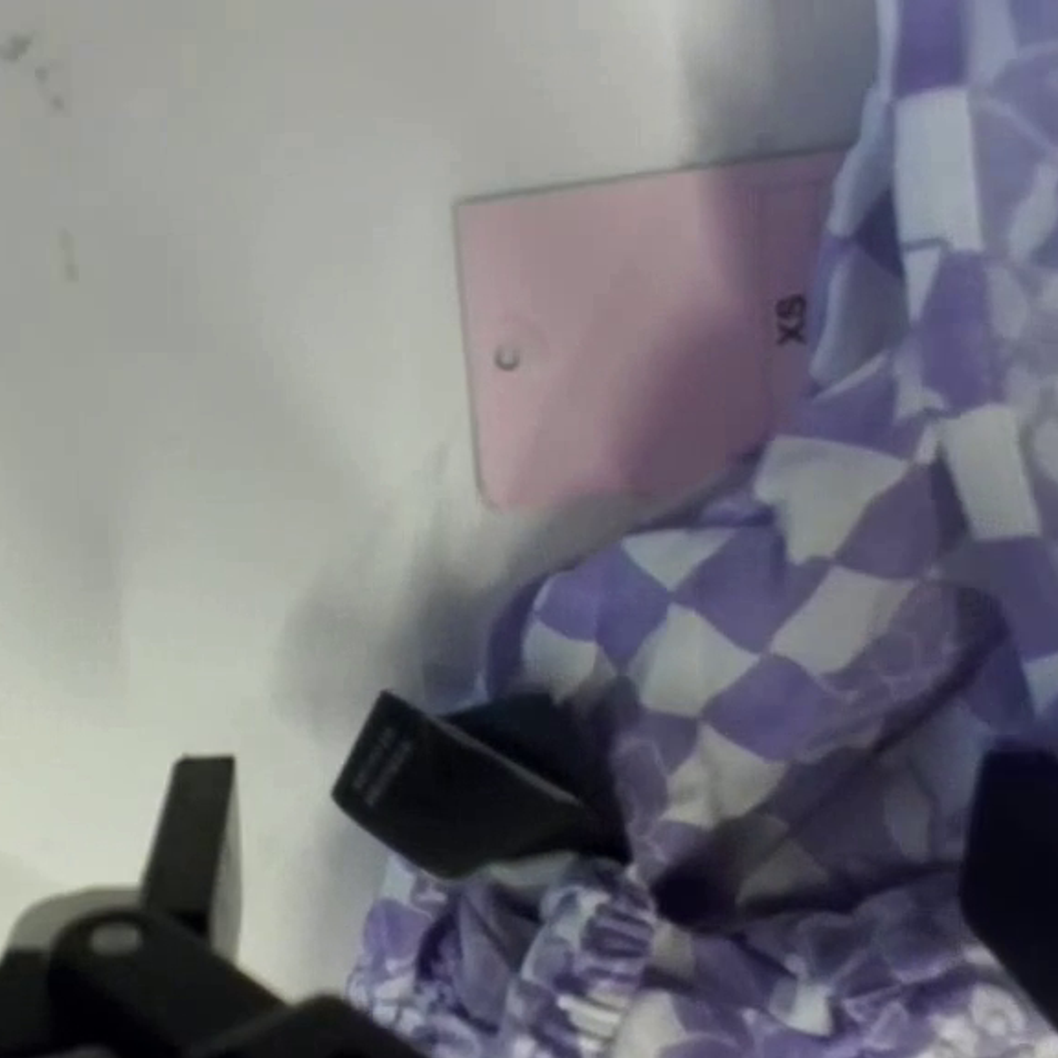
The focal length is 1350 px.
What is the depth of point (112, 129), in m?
0.17
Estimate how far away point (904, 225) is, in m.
0.14
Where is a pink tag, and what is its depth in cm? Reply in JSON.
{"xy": [638, 278], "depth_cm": 16.9}
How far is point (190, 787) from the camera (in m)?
0.14
